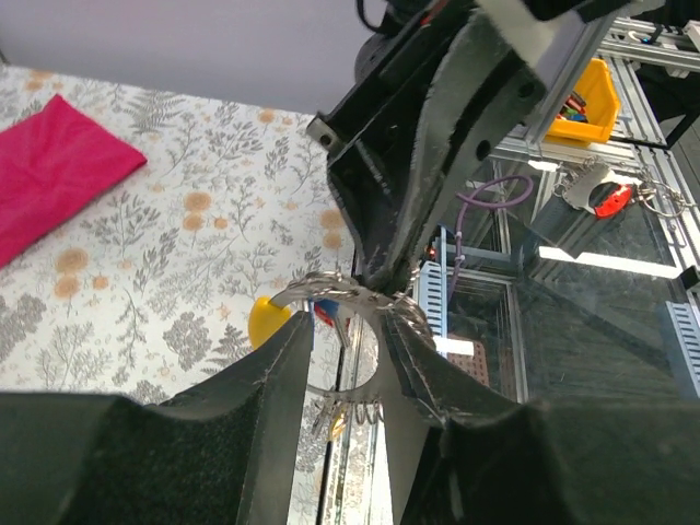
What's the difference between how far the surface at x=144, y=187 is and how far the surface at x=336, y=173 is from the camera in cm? 42.1
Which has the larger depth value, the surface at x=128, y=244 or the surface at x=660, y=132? surface at x=660, y=132
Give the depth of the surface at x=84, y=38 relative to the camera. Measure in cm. 75.0
